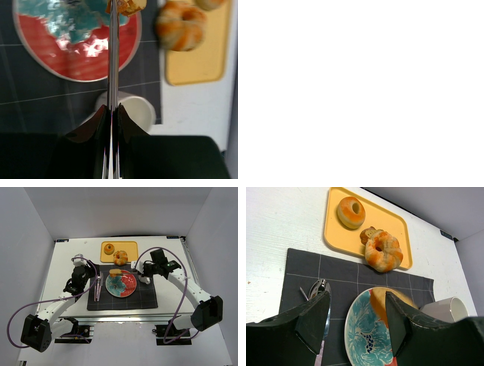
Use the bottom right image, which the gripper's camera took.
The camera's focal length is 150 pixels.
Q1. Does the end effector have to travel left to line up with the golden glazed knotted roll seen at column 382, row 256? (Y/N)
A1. N

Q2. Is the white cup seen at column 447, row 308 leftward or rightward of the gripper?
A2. right

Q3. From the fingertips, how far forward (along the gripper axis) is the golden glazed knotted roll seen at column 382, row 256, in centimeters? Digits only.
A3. 20.6

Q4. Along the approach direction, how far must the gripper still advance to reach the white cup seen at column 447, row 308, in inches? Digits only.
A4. 3.4

